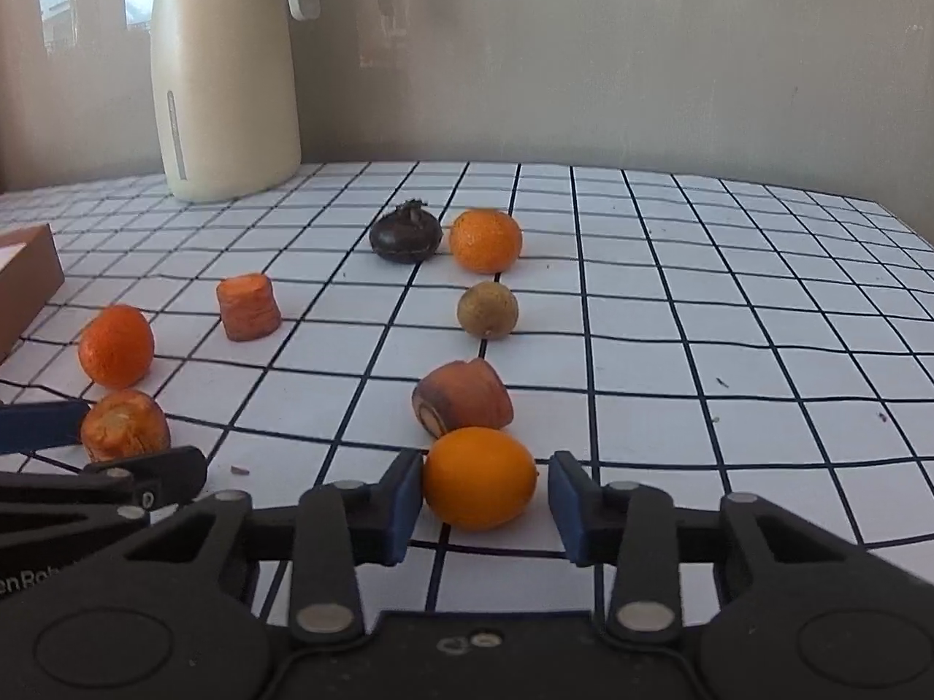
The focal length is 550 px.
width of the brown round fruit at <487, 310> (cm):
2.8
camera-to-brown round fruit at <487, 310> distance (cm):
24.0
